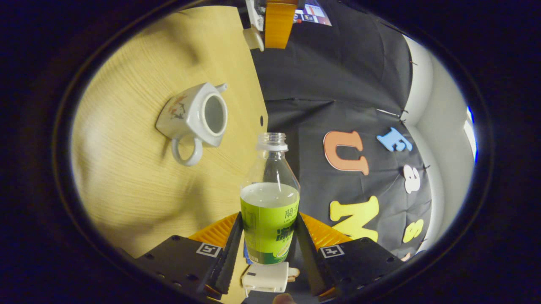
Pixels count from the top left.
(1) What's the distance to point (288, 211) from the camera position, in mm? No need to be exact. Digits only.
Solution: 114
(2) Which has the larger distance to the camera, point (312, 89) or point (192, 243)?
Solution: point (312, 89)
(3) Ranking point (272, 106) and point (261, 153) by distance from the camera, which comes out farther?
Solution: point (272, 106)
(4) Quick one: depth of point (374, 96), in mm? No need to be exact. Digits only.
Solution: 895
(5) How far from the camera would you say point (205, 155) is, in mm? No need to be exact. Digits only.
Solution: 249
